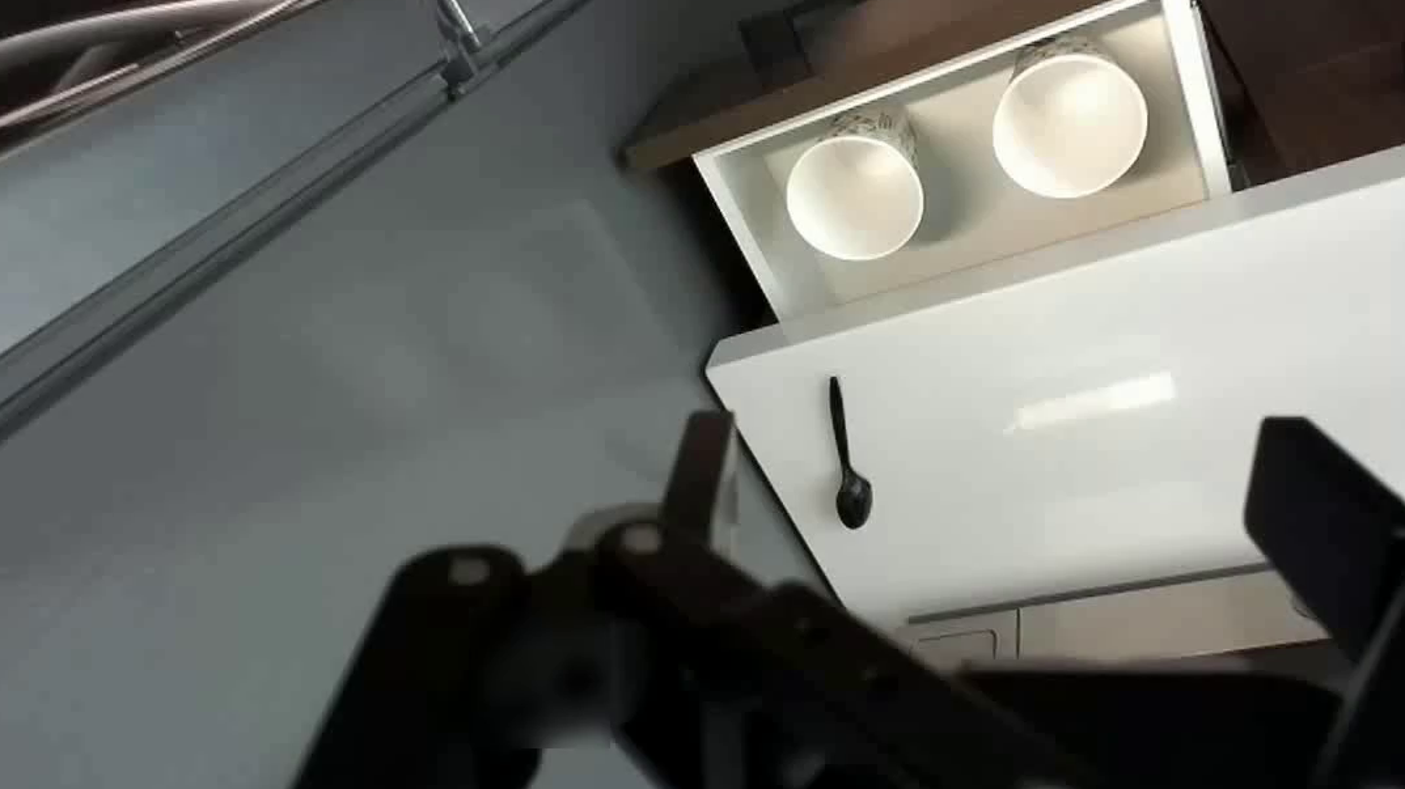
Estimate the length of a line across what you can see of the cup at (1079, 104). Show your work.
Actual span ≈ 8.8 cm
Endpoints: (1008, 175), (1119, 65)
Apparent span = √((1119 − 1008)² + (175 − 65)²) = 156 px
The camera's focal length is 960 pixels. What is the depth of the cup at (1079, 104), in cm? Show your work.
Depth = focal length × actual span ÷ apparent span = 960 × 8.8 ÷ 156 = 54.2 cm
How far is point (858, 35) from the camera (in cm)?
62.6
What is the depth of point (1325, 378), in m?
0.588
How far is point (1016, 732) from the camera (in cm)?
7.6
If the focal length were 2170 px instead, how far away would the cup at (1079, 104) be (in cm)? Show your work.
Depth = focal length × actual span ÷ apparent span = 2170 × 8.8 ÷ 156 = 122.4 cm
